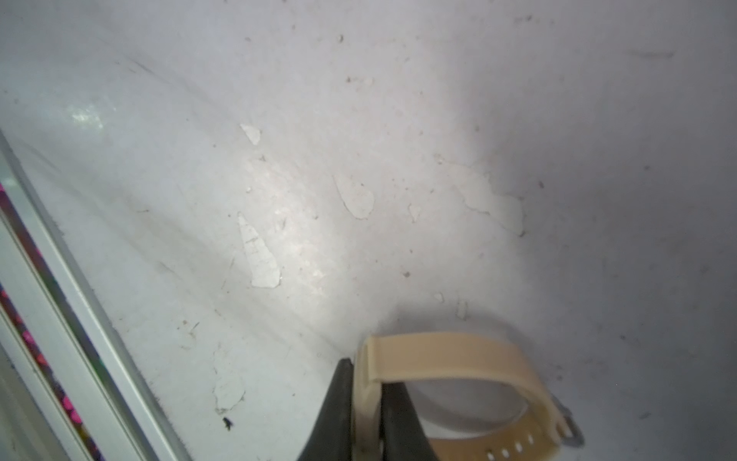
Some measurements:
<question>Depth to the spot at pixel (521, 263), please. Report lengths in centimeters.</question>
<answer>The depth is 9.5 centimeters.</answer>
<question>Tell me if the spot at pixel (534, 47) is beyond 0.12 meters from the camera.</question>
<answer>No</answer>
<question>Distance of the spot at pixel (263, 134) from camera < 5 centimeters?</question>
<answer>No</answer>
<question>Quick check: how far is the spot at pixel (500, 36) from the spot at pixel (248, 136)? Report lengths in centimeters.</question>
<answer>Around 9.5 centimeters.</answer>
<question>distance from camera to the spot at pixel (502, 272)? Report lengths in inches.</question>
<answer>It's roughly 3.8 inches from the lens.</answer>
